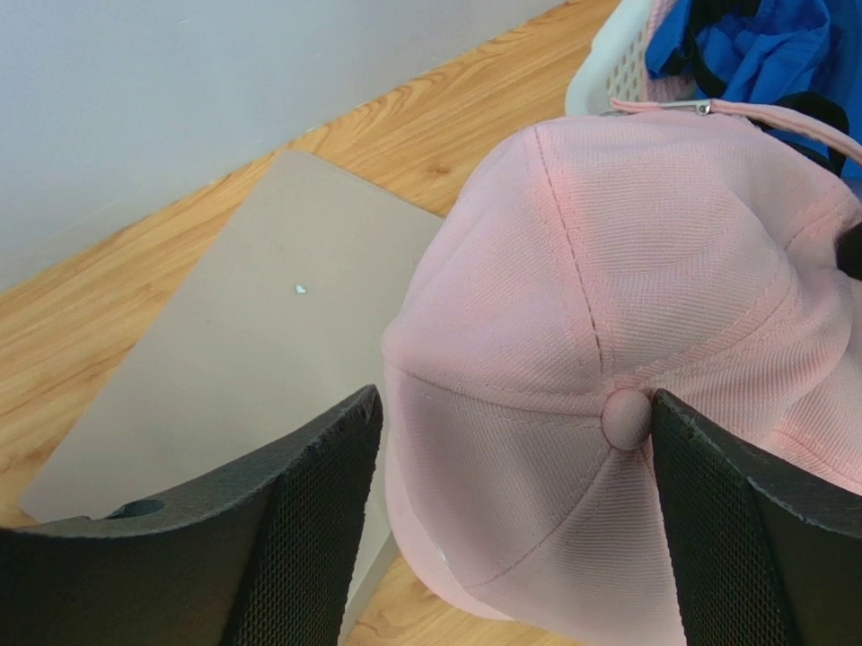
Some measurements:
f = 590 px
Suppose the image is cut in two down the middle and only the right piece is saved. Is the part of the flat grey board located at (246, 350) in the saved piece? no
Within the frame, could more equal-width items be lined up side by side to the left of the top button located at (624, 418) than to its right? yes
To tow the top button located at (624, 418) closer to the centre of the photo, which side of it should the rope be tied to, right or left? left
